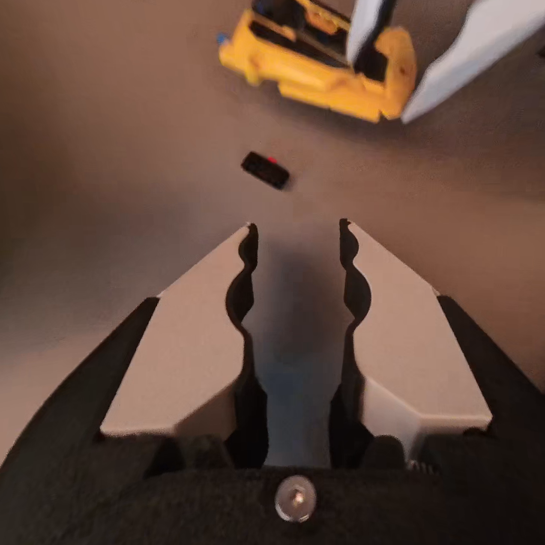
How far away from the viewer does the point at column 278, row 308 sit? I'd say 15.7 centimeters.
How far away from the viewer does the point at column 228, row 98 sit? I'd say 18.6 centimeters.
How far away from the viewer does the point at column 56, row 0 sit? I'd say 19.5 centimeters.
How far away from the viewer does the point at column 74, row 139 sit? I'd say 17.3 centimeters.
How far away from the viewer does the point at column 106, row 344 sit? I'd say 8.4 centimeters.
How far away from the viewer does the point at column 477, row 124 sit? I'd say 19.4 centimeters.
